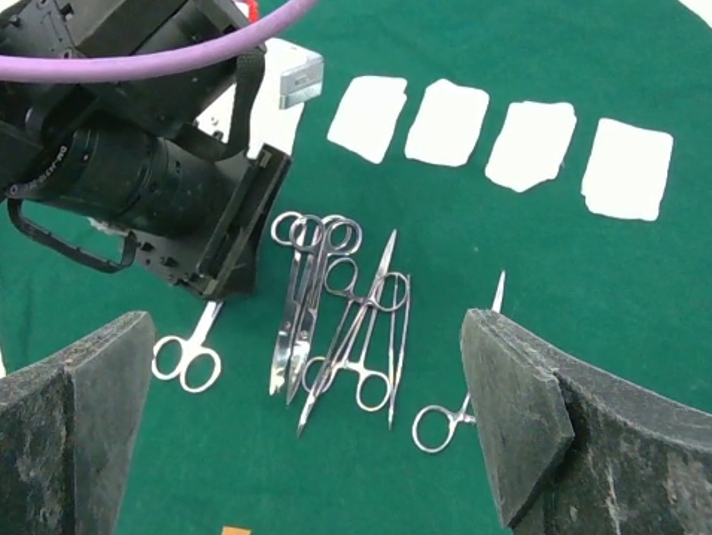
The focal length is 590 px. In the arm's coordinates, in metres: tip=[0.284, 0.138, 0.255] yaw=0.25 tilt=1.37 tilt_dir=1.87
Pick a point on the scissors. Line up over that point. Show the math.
Scissors: at (192, 347)
Spot straight below the gripper: (408, 458)
Offset right in the image ~ -0.148 m
Offset up in the image ~ 0.081 m
Image right, in the arm's axes = (cos(yaw), sin(yaw)) = (cos(0.25), sin(0.25)) = (0.969, 0.247)
Image up, in the arm's axes = (-sin(yaw), cos(yaw)) = (-0.247, 0.969)
Move = offset right * image right + offset up * image up = -0.148 * (0.969, 0.247) + 0.081 * (-0.247, 0.969) = (-0.163, 0.042) m
Goal = tip + move = (0.284, 0.138) + (-0.163, 0.042) = (0.121, 0.180) m
Distance to move = sqrt((-0.163)**2 + 0.042**2) = 0.168 m
Lined up before the move (within 0.02 m)? 0.168 >= 0.02, so no
